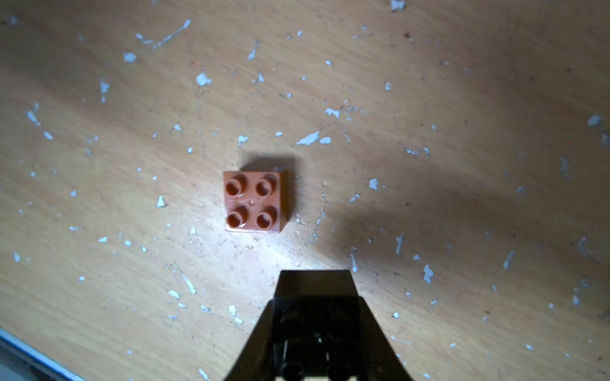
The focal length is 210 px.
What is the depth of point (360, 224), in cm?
13.1
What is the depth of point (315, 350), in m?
0.074
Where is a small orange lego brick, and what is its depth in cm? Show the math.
Location: (253, 189)
Endpoints: (254, 171), (254, 231)
Size in pixels = 231 - 171 = 60 px
Physical size ≈ 3.1 cm
Distance = focal length · physical size / size in pixels = 210 · 3.1 / 60 = 10.8 cm
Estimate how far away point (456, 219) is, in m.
0.125
